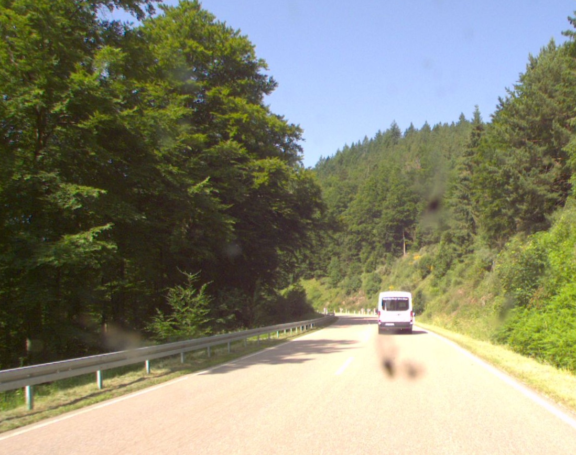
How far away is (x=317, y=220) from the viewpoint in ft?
157

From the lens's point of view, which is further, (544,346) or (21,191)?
(21,191)

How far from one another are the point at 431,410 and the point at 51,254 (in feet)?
74.6

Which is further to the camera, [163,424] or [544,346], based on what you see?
[544,346]

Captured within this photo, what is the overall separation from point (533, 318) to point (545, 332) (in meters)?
1.73

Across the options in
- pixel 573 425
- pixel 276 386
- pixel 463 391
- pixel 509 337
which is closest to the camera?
pixel 573 425

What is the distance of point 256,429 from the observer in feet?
20.8

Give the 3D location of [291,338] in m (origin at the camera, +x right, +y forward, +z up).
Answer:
(0.31, 26.47, -5.69)

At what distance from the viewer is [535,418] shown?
600cm

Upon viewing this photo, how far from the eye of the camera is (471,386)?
29.5 feet

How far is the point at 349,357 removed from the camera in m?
15.5

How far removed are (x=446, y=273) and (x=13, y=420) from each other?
62.3 m

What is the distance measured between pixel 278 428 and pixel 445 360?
8473mm

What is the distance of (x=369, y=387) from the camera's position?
30.8ft

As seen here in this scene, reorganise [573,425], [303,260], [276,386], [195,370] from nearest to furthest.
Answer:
[573,425], [276,386], [195,370], [303,260]

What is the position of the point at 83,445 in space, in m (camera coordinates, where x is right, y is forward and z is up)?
(-2.34, 6.38, -2.56)

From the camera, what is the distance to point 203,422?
7.13m

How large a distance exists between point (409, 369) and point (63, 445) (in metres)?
7.84

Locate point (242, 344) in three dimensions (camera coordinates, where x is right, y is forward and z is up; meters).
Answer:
(-1.85, 23.33, -5.22)

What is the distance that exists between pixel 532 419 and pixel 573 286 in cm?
1377

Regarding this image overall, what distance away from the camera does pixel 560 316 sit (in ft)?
51.5

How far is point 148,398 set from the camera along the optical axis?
9701mm
